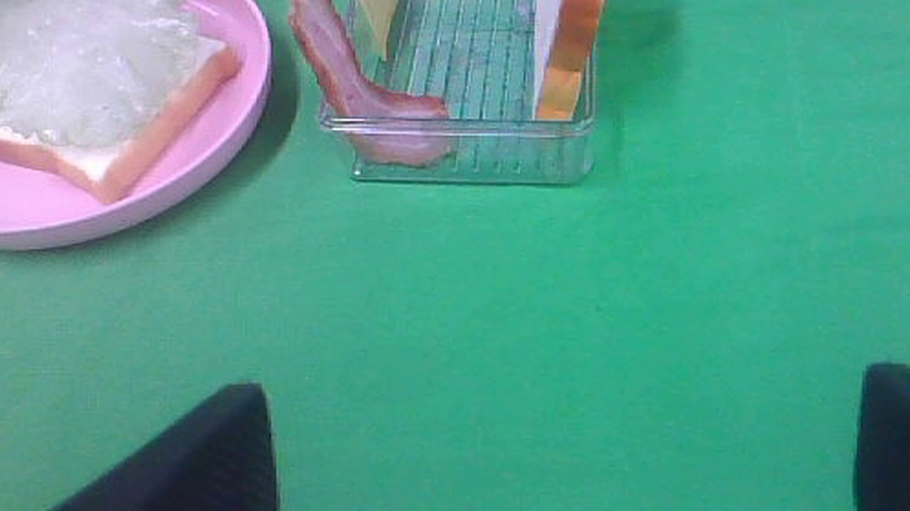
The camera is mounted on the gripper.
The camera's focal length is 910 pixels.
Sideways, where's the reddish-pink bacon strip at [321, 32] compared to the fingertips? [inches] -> left: 4.1in
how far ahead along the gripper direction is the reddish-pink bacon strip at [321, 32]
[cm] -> 33.4cm
